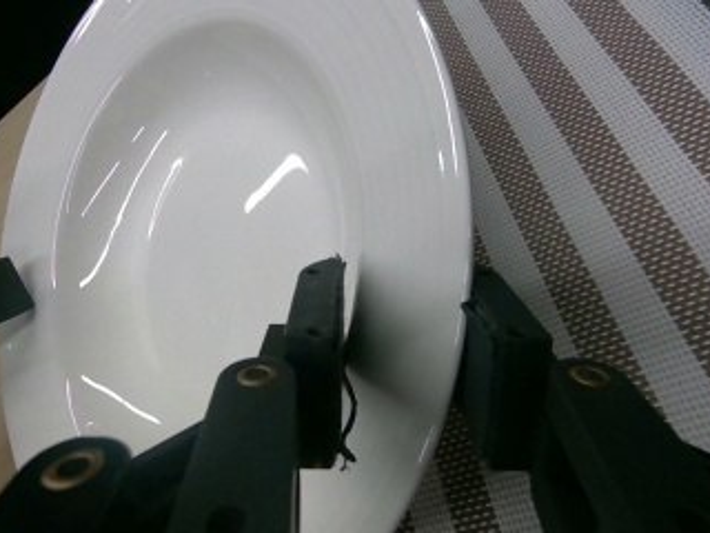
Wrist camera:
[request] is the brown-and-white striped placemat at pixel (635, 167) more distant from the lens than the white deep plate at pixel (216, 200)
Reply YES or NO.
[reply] NO
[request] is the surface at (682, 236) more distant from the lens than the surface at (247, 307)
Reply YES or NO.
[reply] NO
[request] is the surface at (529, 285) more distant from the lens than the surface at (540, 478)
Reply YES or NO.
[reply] YES
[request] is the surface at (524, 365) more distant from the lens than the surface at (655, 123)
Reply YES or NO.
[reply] NO
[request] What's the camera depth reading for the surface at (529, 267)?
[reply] 13.8 centimeters
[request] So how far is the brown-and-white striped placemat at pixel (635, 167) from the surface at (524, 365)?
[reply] 8.7 centimeters
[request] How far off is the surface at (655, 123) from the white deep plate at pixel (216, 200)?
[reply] 14.6 centimeters
